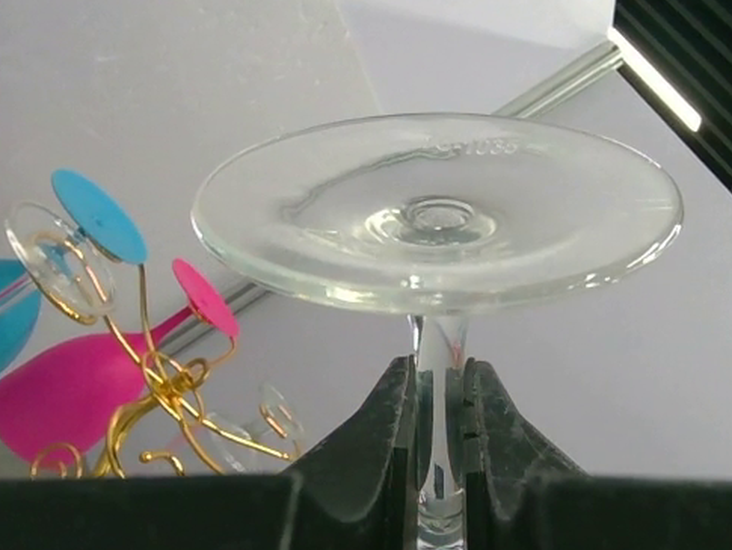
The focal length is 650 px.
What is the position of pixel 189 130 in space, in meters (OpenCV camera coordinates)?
(-0.173, -0.143, 0.683)

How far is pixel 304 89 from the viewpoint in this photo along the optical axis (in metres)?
0.72

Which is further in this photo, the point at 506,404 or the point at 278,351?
the point at 278,351

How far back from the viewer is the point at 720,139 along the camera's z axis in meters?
3.02

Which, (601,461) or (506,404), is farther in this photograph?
(601,461)

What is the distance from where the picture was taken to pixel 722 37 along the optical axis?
2688 mm

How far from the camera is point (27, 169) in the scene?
62.5cm

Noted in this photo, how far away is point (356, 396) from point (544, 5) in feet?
1.84

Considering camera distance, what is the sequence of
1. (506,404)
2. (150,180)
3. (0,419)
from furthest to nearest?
(150,180), (0,419), (506,404)

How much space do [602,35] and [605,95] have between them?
88 mm

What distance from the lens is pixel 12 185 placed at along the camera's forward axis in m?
0.63

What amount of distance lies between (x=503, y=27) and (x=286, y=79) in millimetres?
299

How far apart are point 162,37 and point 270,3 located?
10.1 cm

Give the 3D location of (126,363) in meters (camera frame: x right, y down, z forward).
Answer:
(-0.178, 0.067, 0.515)

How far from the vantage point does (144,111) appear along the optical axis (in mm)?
637

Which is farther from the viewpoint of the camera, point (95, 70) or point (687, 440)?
point (687, 440)

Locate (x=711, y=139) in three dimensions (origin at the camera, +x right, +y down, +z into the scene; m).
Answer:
(1.730, -0.679, 3.085)

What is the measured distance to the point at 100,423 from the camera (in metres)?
0.50

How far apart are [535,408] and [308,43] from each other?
504 mm

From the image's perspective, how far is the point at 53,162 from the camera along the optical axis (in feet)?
2.07

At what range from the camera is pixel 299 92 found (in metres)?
0.72

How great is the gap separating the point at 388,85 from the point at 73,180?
435 mm

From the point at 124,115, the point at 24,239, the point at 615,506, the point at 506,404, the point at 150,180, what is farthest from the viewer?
the point at 150,180
